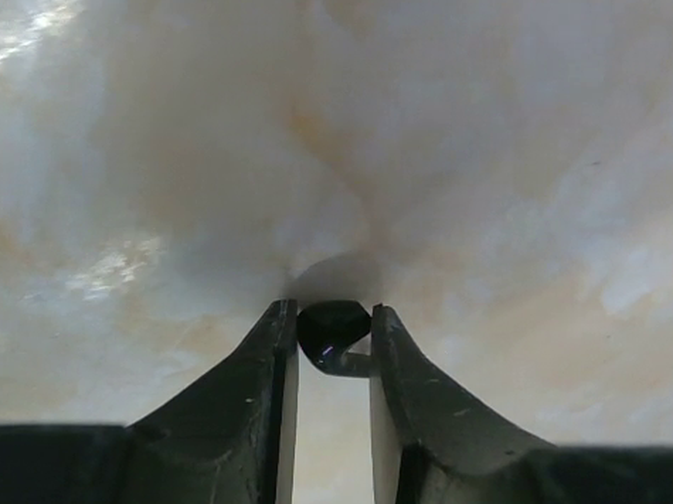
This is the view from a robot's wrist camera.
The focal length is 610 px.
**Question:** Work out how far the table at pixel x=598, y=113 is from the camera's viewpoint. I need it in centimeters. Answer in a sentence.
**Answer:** The distance between the lens and the table at pixel x=598, y=113 is 13.9 cm.

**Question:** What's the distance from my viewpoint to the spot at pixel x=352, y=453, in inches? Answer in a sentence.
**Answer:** The estimated depth of the spot at pixel x=352, y=453 from the camera is 7.4 in.

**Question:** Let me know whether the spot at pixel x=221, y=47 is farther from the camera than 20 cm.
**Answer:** no

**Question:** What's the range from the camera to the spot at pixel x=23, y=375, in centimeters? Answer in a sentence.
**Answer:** The spot at pixel x=23, y=375 has a depth from the camera of 14.8 cm.

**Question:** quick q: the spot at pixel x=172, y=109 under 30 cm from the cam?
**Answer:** yes

